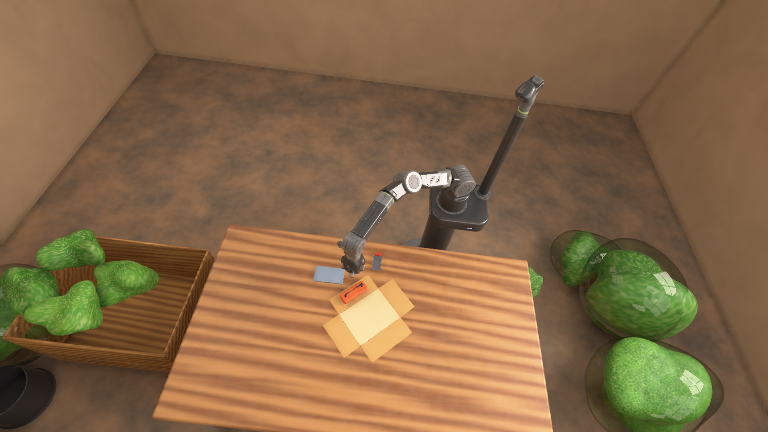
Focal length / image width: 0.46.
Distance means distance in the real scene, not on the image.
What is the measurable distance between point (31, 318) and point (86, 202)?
1398mm

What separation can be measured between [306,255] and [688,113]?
11.247 ft

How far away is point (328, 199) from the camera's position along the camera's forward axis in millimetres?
2898

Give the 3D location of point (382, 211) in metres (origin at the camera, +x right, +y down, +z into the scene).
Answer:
(-0.006, -0.018, 1.466)

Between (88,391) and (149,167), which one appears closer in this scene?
(88,391)

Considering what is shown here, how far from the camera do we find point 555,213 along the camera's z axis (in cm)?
301.2

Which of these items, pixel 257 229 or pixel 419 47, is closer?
pixel 257 229

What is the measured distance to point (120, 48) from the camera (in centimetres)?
328.9

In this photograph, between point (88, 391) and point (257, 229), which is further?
point (88, 391)

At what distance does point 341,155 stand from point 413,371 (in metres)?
2.08

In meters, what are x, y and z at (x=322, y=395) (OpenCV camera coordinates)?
(-0.245, 0.714, 1.456)

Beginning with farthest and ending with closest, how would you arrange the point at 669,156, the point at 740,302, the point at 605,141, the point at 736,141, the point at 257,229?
1. the point at 605,141
2. the point at 669,156
3. the point at 736,141
4. the point at 740,302
5. the point at 257,229

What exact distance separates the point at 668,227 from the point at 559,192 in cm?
90.4

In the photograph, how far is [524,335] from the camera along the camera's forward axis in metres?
1.67

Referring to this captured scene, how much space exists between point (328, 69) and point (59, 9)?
2.09 meters

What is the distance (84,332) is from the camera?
2169 mm

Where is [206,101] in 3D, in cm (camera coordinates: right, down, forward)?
(-165.8, -107.0, 342.0)

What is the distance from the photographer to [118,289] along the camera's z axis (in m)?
1.77

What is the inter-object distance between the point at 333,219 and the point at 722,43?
334.6 centimetres

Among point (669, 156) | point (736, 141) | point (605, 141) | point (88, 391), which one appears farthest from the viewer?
point (605, 141)

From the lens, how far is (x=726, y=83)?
2.80 metres

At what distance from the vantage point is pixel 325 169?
307.1 centimetres

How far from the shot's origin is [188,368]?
4.825ft
